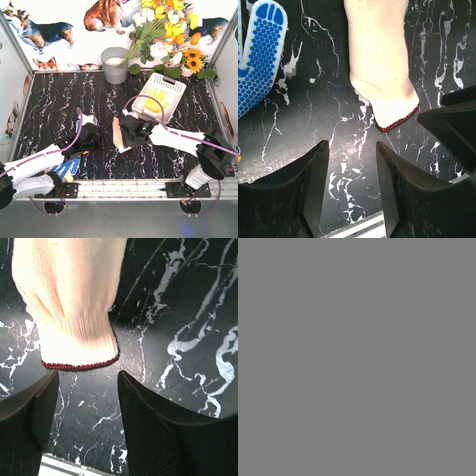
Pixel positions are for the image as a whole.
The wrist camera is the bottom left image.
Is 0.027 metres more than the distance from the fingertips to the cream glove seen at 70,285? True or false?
false
